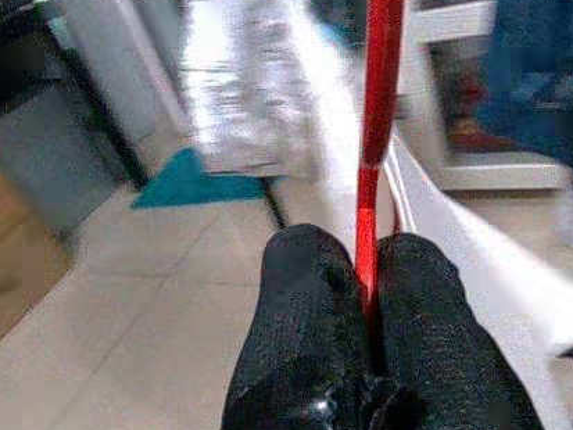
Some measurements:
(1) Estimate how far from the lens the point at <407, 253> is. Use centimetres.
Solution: 8.4 cm.
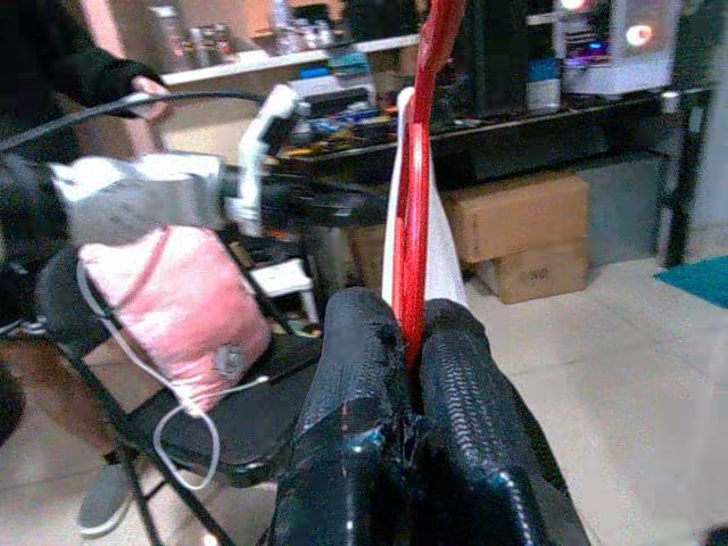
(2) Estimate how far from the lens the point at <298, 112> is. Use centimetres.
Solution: 33.7 cm.
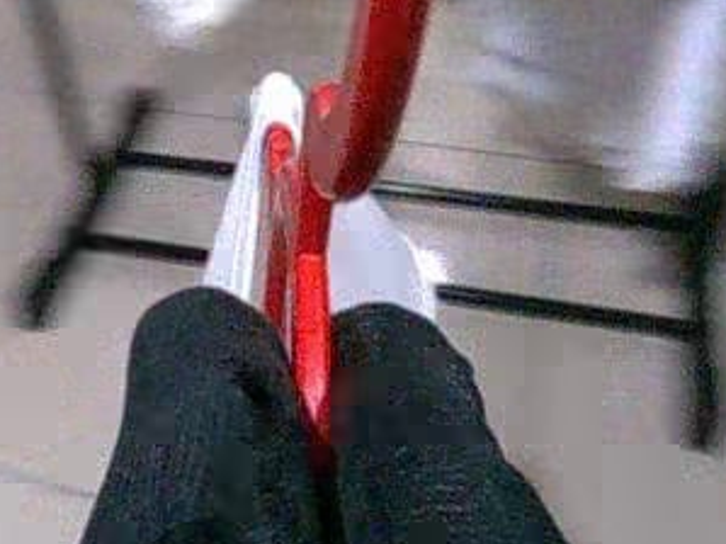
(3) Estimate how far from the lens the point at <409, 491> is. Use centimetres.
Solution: 6.7 cm.
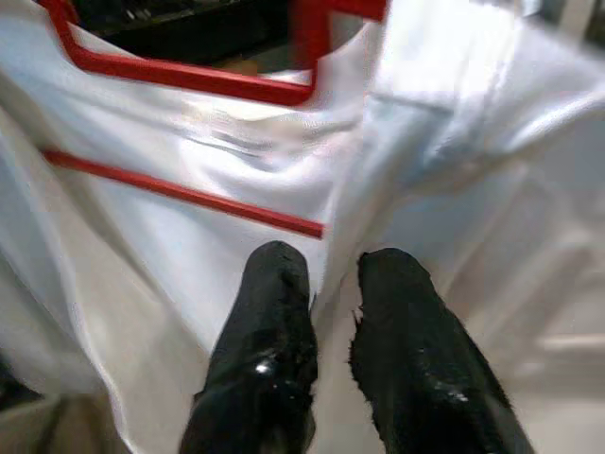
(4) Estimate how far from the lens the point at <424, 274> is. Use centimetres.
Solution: 8.5 cm.
